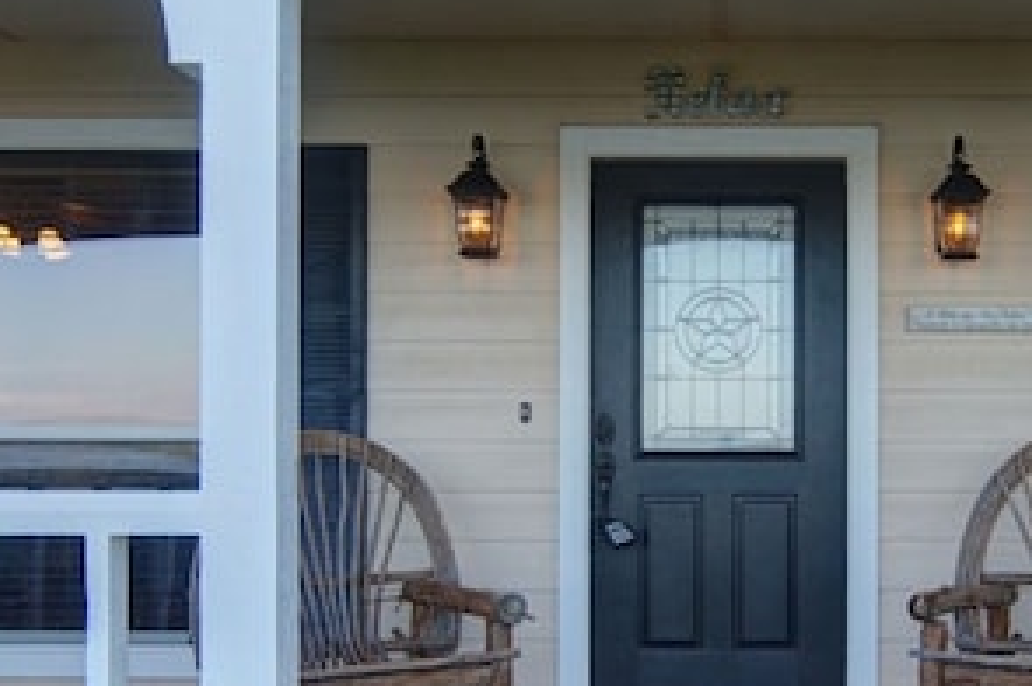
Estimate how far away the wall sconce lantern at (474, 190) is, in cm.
411.3
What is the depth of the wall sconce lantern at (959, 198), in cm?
410.5
